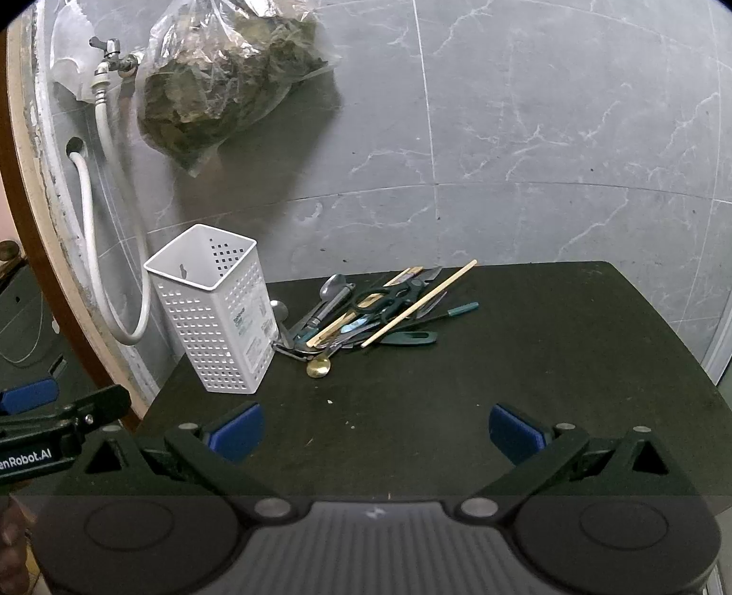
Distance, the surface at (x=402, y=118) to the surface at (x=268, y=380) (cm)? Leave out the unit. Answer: 39.5
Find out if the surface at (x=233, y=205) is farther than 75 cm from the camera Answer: no
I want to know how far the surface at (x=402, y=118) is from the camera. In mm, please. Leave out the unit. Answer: 461
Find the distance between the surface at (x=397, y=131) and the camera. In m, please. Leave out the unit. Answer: 0.472
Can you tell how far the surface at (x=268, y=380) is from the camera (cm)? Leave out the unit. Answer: 39.5
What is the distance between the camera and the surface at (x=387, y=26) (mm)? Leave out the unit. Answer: 390
